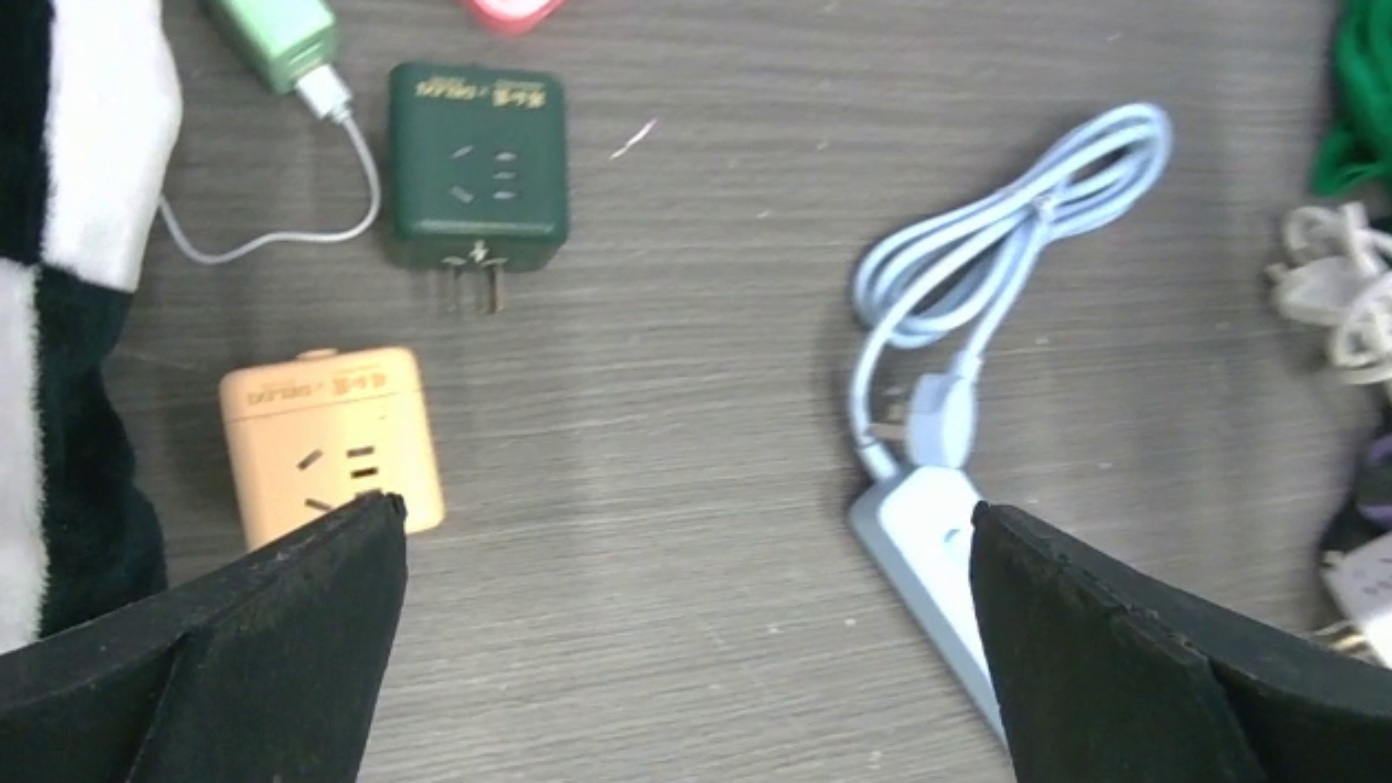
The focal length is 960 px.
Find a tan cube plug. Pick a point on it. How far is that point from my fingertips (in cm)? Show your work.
Where the fingertips would meet: at (685, 513), depth ≈ 14.9 cm
Tan cube plug: at (320, 413), depth ≈ 28.1 cm
Forward = object depth − fingertip depth = 28.1 − 14.9 = 13.2 cm
Right of the fingertips ≈ -11.0 cm
Down from the fingertips ≈ -1.3 cm
Total distance = √(forward² + right² + down²) = √(13.2² + (-11.0)² + (-1.3)²) = 17.2 cm
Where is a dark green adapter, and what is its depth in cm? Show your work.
Pixel: (477, 118)
Opposite edges: (393, 186), (565, 186)
Size in the image = 565 − 393 = 172 px
Physical size ≈ 5.4 cm
Distance = focal length × physical size / size in the image = 960 × 5.4 / 172 = 30.1 cm
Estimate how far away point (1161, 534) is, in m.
0.453
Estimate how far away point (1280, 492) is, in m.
0.479
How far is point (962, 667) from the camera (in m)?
0.396
